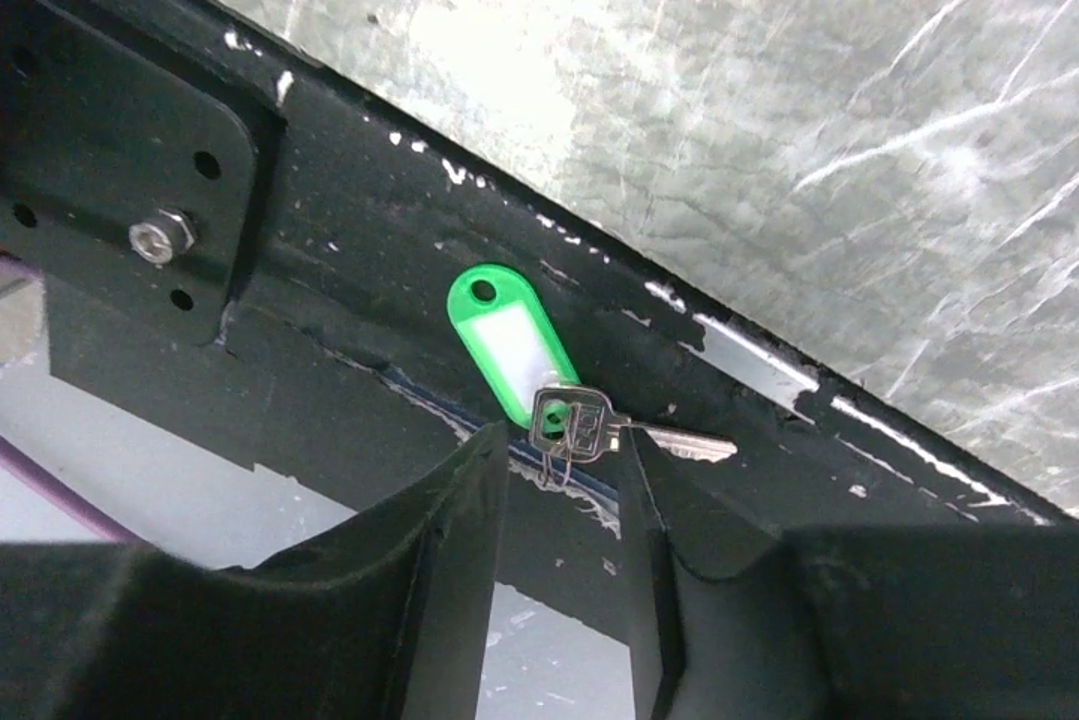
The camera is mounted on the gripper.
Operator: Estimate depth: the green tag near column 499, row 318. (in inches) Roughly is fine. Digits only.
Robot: 6
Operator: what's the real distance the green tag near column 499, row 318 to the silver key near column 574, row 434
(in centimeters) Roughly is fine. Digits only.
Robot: 3
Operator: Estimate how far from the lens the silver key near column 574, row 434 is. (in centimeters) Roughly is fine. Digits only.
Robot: 16
